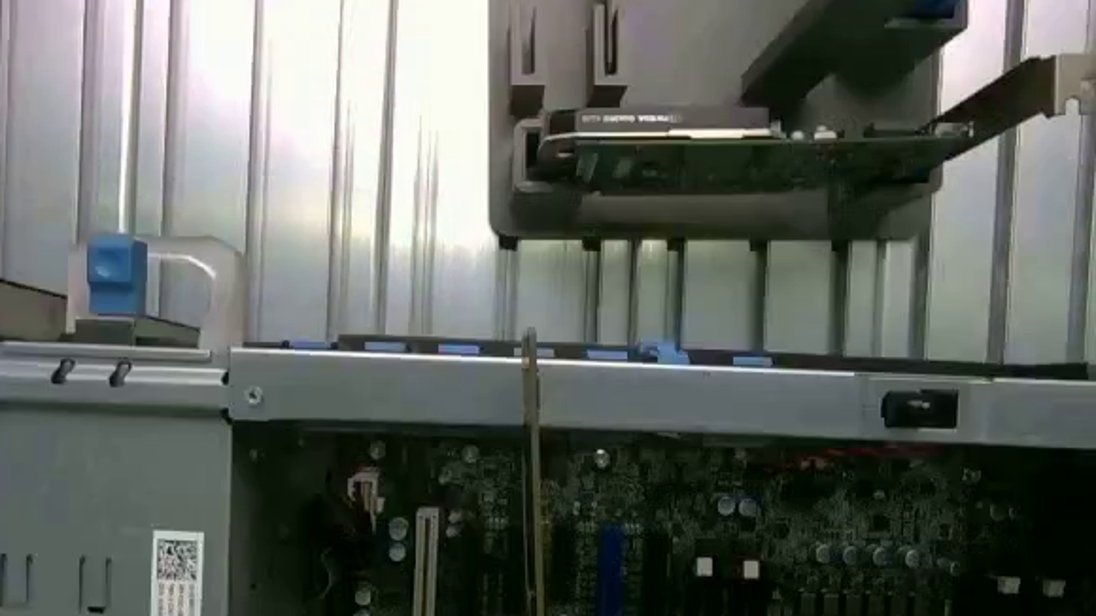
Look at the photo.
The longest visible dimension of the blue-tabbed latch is 2 centimeters.
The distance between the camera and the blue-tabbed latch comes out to 19 centimeters.
